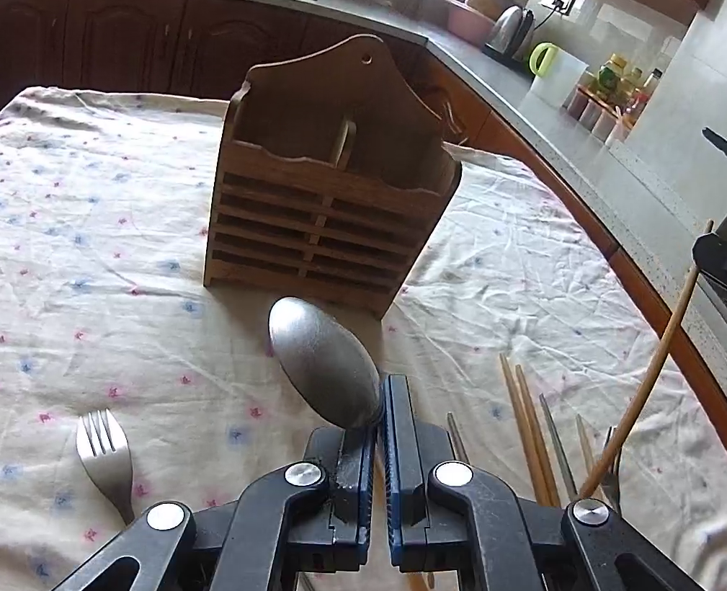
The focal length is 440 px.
What's the camera's distance to the spoon at pixel <325, 362>? Tell me briefly. -> Estimated at 95 mm.
How far does the camera sit from the spot at <395, 169>? Tell me briefly. -> About 309 mm from the camera.
Please determine how far apart the spoon at pixel <325, 362> and the spot at <451, 0> are. Answer in a sentence. -> I'd say 1786 mm.
Tell me the distance from the viewpoint to the spot at <451, 0>. Answer in a sentence. -> The spot at <451, 0> sits about 1419 mm away.
Please report the distance between the lens and the spot at <94, 240>. Tell me briefly. -> Approximately 293 mm.
I'd like the distance from the camera to the spot at <579, 450>. Tell me briefly. -> About 315 mm.
Next, the distance between the spot at <638, 547> and the spot at <699, 545>. Answer in a sentence. -> I'd say 379 mm.
Give the depth of the spot at <699, 545> relative to the camera. Tell me briefly. -> Looks like 267 mm.
